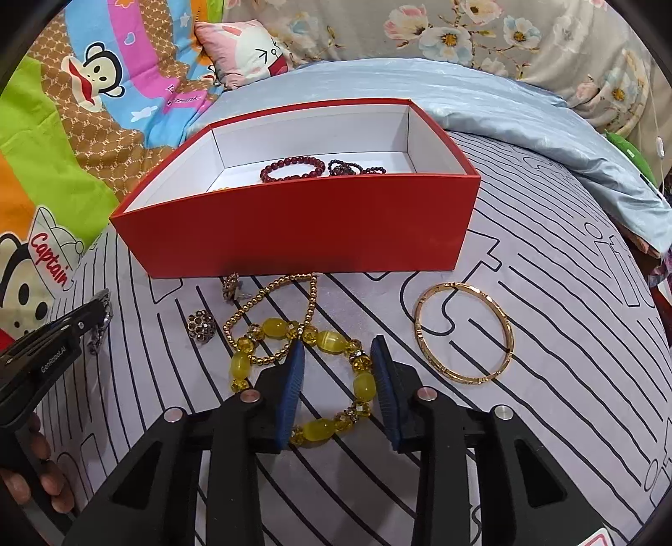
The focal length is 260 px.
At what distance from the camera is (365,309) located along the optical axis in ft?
0.469

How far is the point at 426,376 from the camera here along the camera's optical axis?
116 mm

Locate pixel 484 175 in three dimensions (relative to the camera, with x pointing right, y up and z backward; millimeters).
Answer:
(152, 111, -223)

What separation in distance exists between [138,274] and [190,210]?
0.116 m

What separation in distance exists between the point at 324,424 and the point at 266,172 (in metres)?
0.239

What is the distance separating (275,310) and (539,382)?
15.6 centimetres

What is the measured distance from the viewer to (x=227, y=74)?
62.7 centimetres

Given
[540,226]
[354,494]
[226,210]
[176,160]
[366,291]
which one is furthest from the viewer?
[176,160]

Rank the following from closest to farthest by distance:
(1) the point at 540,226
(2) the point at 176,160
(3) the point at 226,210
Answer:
1. (3) the point at 226,210
2. (1) the point at 540,226
3. (2) the point at 176,160

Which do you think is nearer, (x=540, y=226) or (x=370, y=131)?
(x=540, y=226)

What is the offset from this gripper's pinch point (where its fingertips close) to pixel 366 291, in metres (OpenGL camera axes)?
(0.015, 0.031, -0.021)

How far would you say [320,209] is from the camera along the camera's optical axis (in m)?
0.121

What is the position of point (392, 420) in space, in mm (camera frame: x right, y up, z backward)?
(17, -42, -71)

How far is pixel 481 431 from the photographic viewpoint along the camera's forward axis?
0.061 metres

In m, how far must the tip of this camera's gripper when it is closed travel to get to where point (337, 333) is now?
0.011

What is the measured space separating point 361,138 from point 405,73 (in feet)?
2.038

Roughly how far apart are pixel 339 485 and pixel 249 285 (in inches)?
4.99

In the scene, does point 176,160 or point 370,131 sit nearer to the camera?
point 176,160

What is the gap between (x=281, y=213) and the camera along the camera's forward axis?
0.404 feet

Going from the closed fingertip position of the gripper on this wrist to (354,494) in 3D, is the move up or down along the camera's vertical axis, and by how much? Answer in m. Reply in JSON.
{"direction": "down", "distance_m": 0.054}

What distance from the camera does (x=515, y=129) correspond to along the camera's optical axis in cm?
27.2

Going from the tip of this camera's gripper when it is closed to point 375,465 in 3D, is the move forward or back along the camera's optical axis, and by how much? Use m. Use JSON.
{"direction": "back", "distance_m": 0.037}

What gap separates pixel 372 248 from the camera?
0.461 ft

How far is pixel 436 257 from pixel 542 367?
0.091 meters

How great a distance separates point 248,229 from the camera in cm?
13.2

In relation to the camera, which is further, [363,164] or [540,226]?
[363,164]

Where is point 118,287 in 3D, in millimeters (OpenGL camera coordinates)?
(-198, -4, -174)
